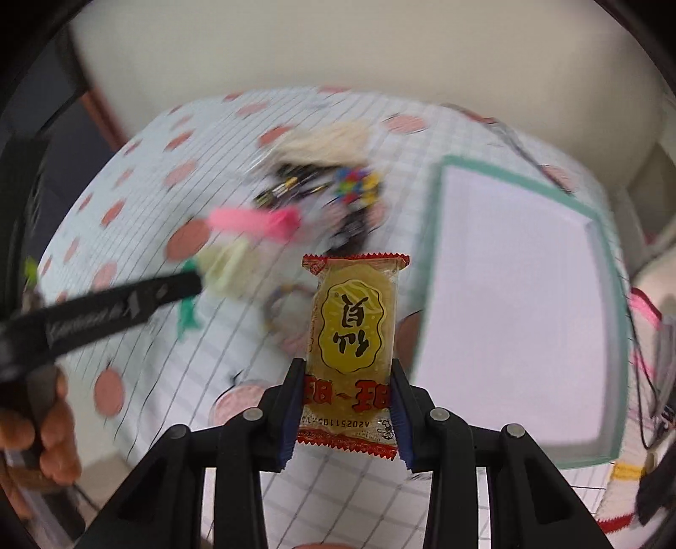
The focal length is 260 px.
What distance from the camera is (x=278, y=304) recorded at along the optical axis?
22.7cm

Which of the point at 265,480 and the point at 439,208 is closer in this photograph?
the point at 265,480

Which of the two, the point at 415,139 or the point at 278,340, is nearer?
the point at 278,340

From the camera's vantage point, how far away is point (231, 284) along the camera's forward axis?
0.242 m

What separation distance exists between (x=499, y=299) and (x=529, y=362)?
0.206 ft

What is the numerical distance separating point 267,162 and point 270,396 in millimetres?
332

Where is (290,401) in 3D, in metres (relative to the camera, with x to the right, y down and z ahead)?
(-0.016, 0.038, 0.087)

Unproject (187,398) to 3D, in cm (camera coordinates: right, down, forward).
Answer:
(-14.0, 9.8, 20.3)

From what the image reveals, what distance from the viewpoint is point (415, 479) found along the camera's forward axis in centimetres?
15.0

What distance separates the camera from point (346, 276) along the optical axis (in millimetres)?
114

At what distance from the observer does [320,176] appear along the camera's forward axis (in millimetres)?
289

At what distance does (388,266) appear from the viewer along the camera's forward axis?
11.4cm

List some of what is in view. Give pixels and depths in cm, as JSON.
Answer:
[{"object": "yellow snack packet", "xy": [353, 337], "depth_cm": 10.7}, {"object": "green-rimmed white tray", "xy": [506, 321], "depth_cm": 18.4}]

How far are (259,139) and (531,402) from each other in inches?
19.70

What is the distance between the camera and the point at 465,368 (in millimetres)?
177

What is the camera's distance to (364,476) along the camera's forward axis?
0.157 metres

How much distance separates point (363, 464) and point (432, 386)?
79 mm

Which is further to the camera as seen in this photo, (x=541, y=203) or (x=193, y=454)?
(x=541, y=203)
